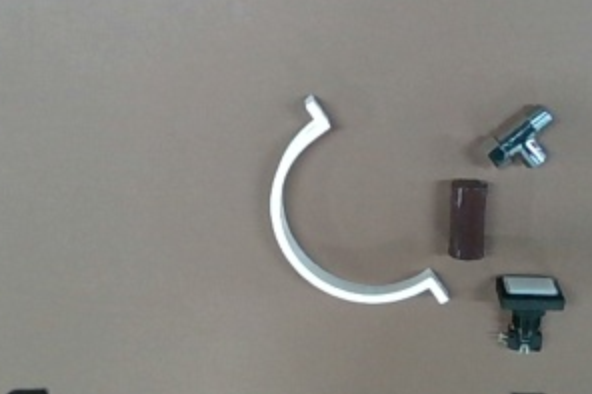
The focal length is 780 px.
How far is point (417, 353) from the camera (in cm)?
66.5
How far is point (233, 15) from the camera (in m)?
0.617
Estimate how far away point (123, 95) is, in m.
0.634
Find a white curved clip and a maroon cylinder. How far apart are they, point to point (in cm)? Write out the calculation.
White curved clip: at (427, 281), depth: about 63.0 cm
Maroon cylinder: at (467, 245), depth: about 61.8 cm
Difference across the image: about 4.3 cm
Depth difference = 63.0 - 61.8 = 1.2 cm
Straight-line distance = sqrt(difference across the image^2 + depth difference^2) = sqrt(4.3^2 + 1.2^2) = 4.5 cm
